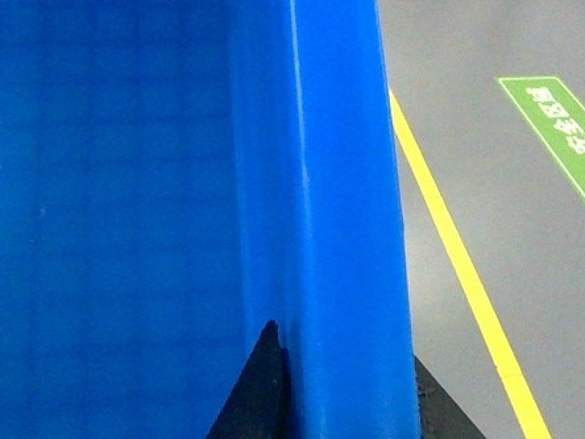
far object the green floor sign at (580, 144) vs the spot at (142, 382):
The green floor sign at (580, 144).
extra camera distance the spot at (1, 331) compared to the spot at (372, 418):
15 cm.
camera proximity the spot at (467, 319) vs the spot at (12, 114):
The spot at (12, 114).
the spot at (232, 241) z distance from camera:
23 cm.
